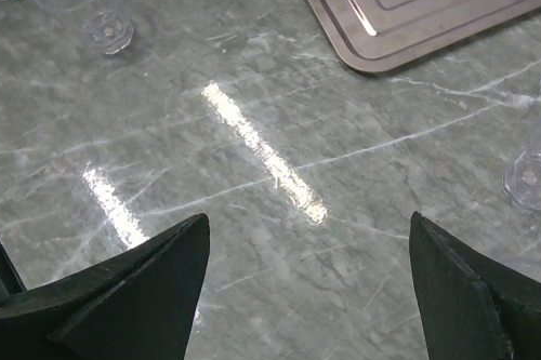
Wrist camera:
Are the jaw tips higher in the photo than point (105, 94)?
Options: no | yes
no
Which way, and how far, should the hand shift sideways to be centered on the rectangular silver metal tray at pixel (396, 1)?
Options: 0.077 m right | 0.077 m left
0.077 m right
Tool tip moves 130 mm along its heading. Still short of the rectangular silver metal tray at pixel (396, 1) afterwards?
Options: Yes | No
Yes
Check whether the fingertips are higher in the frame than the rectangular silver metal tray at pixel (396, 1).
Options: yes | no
no
